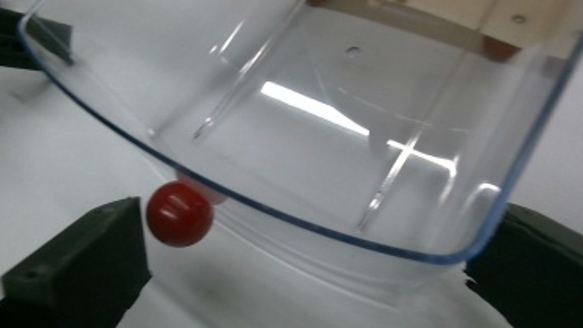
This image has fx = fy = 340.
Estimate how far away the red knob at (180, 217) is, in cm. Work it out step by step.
Physical span ≈ 1.8 cm
Opposite edges: (152, 194), (203, 236)
Span in pixels = √((203 − 152)² + (236 − 194)²) = 66 px
Distance from the camera = focal length × physical span / span in pixels = 340 × 1.8 / 66 = 9.3 cm
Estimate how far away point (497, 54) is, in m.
0.151
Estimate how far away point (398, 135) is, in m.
0.135
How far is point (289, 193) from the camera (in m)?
0.128
